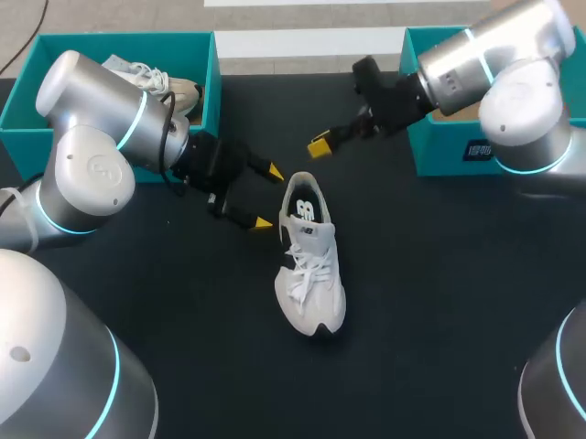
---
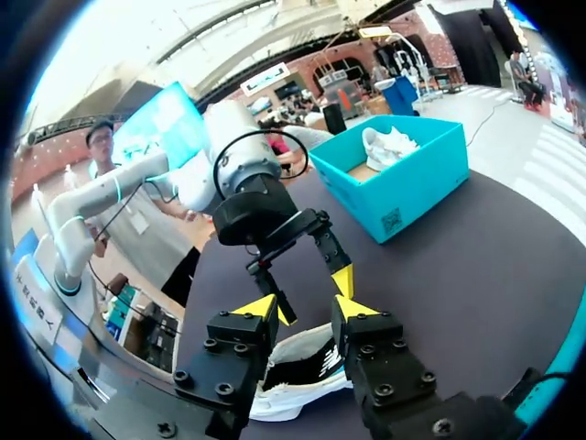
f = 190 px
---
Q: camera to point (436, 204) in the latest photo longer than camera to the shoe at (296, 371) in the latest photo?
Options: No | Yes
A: Yes
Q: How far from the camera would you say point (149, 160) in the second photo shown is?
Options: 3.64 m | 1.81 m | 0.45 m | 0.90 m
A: 0.45 m
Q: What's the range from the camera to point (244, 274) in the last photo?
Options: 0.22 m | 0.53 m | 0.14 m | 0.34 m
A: 0.53 m
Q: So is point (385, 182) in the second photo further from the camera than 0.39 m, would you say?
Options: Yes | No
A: No
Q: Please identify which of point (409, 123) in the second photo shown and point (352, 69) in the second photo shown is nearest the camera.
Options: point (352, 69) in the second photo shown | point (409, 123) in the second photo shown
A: point (409, 123) in the second photo shown
